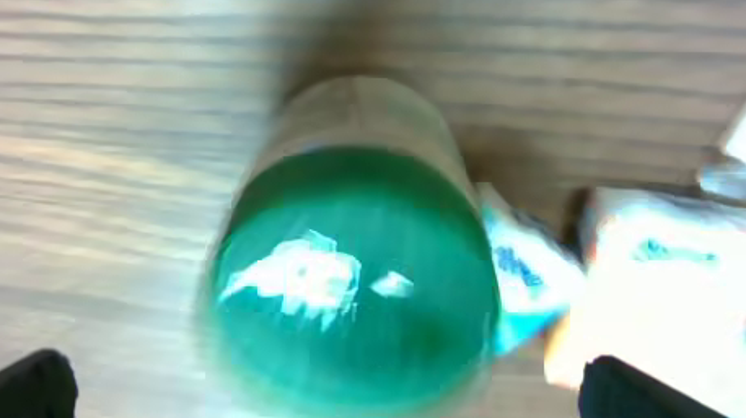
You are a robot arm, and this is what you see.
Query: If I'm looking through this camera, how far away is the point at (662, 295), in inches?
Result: In camera coordinates, the point at (662, 295) has a depth of 6.8 inches.
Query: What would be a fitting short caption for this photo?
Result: Shiny green-topped object between gripper tips
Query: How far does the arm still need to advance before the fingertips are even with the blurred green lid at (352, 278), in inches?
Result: Moving straight along its axis, the tool tip reaches the level of the blurred green lid at (352, 278) after 0.9 inches.
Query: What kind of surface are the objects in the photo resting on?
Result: They are resting on a surface with a wood-grain look.
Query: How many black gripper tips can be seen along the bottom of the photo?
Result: Two black gripper tips can be seen.
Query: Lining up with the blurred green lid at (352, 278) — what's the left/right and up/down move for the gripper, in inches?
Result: To aim the arm at the blurred green lid at (352, 278), jog it 0.2 inches to the right and 0.2 inches up.
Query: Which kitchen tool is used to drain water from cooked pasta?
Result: A colander
